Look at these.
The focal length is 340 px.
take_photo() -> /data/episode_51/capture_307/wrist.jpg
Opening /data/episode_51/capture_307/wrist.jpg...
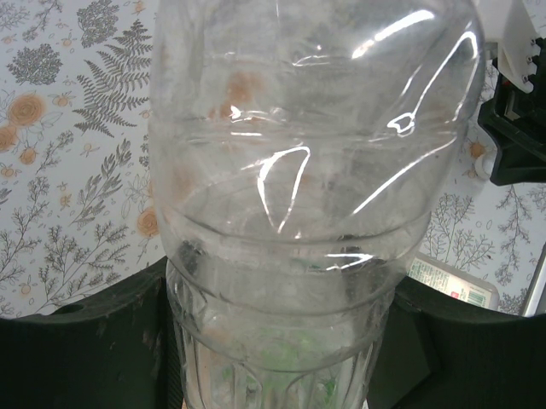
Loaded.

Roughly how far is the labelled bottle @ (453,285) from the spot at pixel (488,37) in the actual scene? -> 0.188 m.
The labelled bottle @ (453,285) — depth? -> 0.278 m.
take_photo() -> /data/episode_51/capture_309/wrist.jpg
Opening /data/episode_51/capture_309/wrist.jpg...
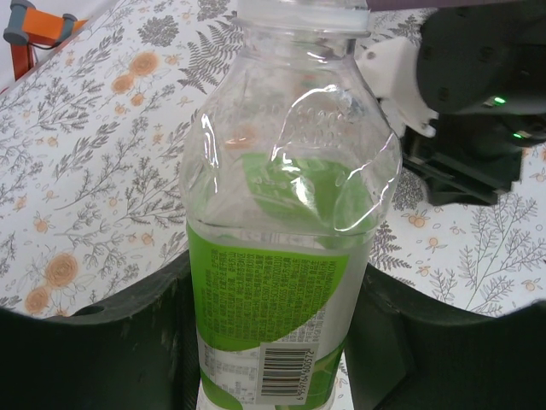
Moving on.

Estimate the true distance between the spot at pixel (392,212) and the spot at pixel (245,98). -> 0.315 m.
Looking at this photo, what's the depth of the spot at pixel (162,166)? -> 0.413 m.
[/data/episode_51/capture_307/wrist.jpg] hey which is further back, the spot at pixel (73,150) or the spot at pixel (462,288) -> The spot at pixel (73,150).
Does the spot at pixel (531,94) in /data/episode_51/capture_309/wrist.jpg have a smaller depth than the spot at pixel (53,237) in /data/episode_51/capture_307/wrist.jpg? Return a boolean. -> True
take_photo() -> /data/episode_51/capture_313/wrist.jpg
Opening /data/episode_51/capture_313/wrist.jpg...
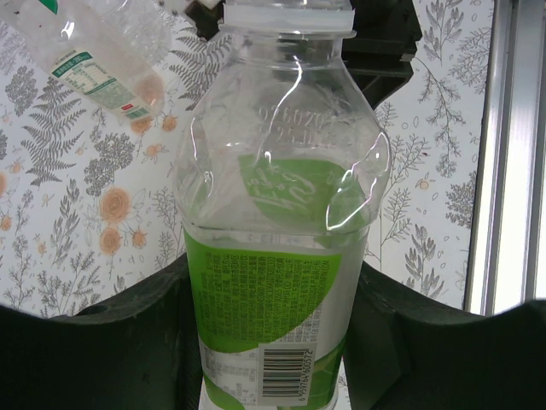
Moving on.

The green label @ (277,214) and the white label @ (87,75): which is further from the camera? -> The white label.
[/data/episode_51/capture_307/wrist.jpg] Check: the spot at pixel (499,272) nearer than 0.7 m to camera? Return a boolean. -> True
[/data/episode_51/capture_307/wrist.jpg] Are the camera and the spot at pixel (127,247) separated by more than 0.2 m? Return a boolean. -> True
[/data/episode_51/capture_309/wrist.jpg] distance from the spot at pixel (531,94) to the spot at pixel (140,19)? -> 0.517 m.
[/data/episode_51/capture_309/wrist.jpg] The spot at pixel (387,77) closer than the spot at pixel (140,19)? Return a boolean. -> True
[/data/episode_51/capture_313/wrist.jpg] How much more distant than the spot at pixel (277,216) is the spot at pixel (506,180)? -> 0.226 m.
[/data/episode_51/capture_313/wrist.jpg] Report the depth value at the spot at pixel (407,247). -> 0.312 m.
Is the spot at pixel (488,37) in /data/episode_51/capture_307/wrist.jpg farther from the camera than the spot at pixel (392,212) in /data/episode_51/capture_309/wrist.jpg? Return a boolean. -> False
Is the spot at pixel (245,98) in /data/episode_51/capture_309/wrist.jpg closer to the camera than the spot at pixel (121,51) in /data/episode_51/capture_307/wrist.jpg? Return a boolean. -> True
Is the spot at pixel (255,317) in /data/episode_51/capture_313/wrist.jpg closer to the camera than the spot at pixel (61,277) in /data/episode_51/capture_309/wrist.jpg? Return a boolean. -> True
